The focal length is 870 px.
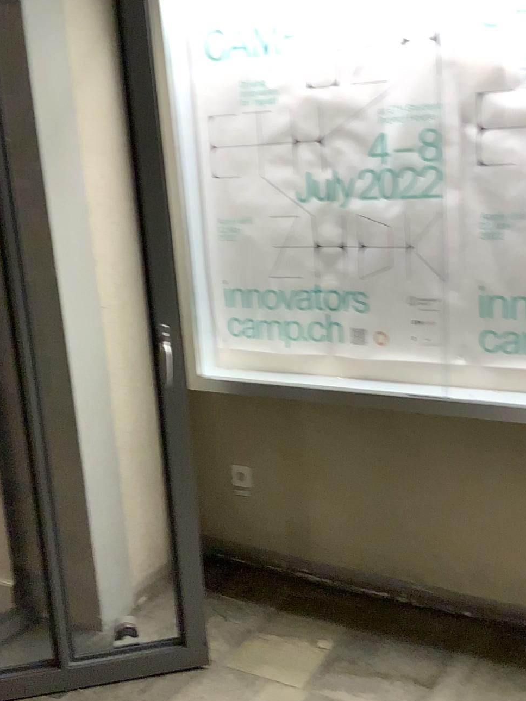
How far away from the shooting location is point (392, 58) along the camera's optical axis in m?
2.55

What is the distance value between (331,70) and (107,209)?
32.4 inches

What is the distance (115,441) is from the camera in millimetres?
2912

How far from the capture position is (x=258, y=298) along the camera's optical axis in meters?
3.00

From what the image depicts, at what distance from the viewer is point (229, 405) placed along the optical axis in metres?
3.22

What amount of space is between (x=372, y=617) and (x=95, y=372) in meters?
1.23

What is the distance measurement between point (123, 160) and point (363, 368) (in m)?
1.03

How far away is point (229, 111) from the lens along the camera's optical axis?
2.88m

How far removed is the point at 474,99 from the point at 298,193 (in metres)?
0.65

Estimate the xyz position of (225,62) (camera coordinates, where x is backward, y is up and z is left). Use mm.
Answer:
(-2846, 950, 124)

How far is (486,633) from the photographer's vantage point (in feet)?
9.04

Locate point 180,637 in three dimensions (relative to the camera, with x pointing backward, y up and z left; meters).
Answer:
(-2.68, -0.87, 0.25)

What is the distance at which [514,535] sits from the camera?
2.74 metres

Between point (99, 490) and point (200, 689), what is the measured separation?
716 millimetres

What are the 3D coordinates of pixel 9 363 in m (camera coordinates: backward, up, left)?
(-2.49, -0.04, 0.72)

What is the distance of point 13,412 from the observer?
8.36 ft

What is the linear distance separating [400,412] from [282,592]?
81 centimetres

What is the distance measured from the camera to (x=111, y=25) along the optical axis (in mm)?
2311
